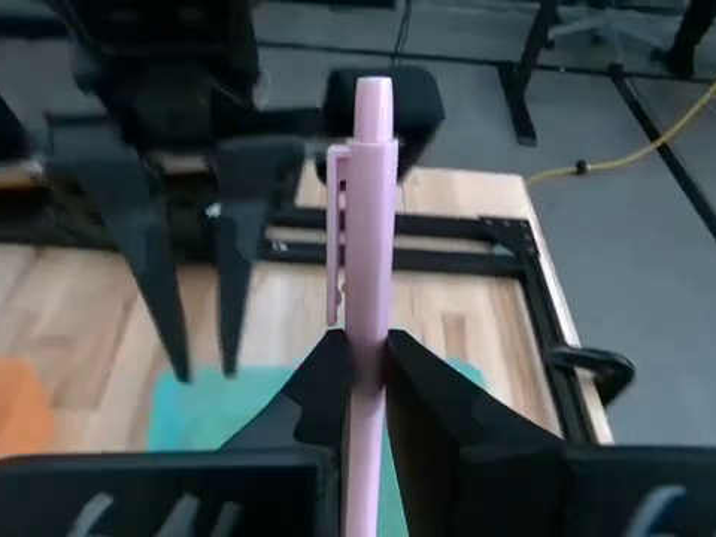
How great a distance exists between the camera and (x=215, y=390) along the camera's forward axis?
0.427 meters

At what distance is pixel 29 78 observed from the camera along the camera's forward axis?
2.194 metres

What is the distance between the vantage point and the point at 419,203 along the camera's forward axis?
619 mm

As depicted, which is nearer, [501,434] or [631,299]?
[501,434]

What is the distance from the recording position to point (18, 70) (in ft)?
7.333

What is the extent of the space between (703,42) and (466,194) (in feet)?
11.053

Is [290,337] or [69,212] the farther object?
[290,337]

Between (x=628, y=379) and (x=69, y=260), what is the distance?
1.886 ft

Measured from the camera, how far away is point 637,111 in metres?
2.587

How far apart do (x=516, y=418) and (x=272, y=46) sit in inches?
115.04

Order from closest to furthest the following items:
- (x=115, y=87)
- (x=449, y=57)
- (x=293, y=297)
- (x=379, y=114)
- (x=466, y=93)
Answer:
(x=379, y=114) → (x=115, y=87) → (x=293, y=297) → (x=466, y=93) → (x=449, y=57)

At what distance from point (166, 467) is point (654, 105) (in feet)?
10.397

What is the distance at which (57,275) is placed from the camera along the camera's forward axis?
0.488m

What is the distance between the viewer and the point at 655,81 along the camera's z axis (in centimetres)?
284.4

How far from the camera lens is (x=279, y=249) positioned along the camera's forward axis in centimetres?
53.0

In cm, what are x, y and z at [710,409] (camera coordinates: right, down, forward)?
(102.6, 41.2, 147.1)

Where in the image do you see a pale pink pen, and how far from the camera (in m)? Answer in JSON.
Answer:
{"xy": [360, 255], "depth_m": 0.103}

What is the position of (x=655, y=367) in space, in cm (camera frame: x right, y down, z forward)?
(91.2, 30.5, 154.1)
